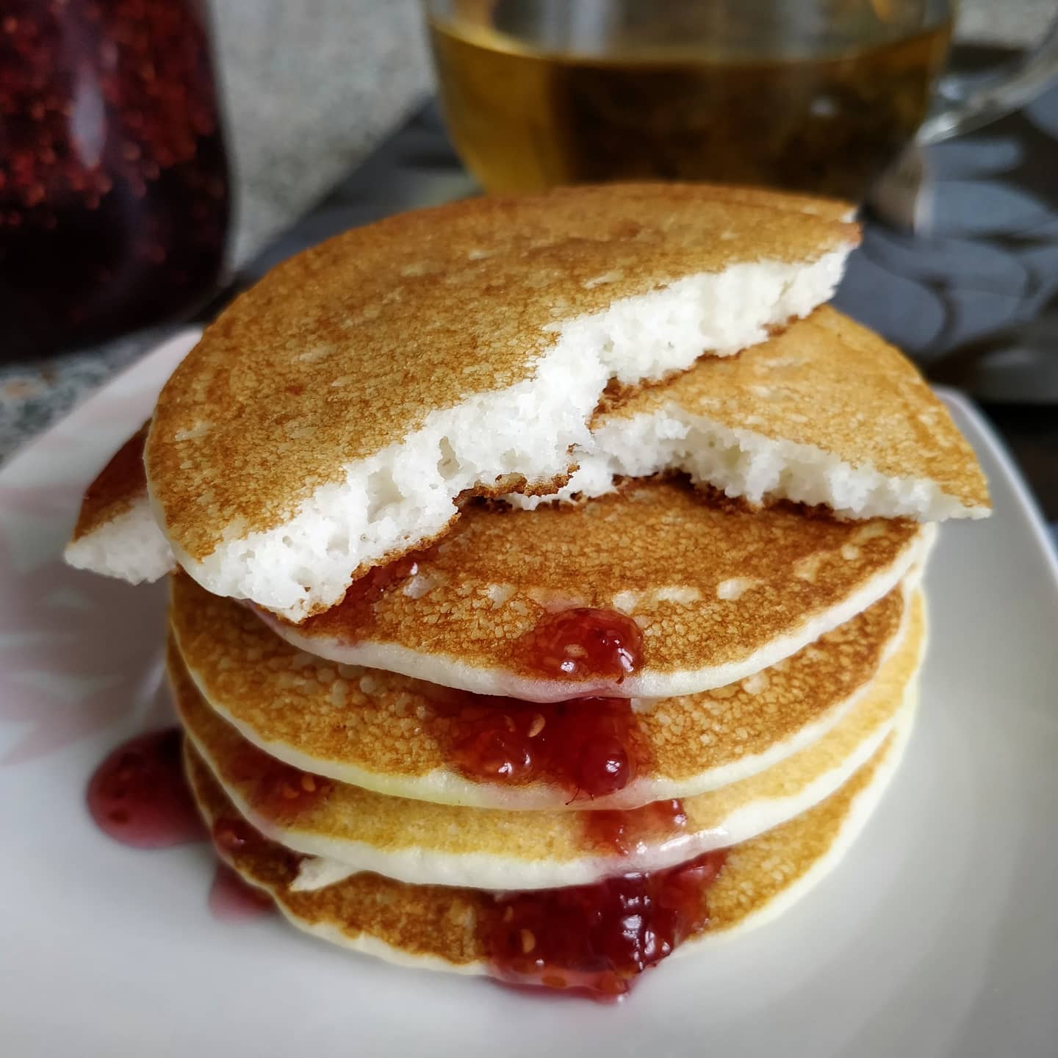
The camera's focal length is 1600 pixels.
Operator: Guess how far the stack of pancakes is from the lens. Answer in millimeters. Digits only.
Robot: 202
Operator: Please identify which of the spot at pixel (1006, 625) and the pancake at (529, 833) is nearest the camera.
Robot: pancake at (529, 833)
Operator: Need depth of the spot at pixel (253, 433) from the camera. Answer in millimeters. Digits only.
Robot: 196
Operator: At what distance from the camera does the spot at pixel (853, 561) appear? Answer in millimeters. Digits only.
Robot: 208
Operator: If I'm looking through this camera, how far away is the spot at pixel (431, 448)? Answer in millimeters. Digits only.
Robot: 195
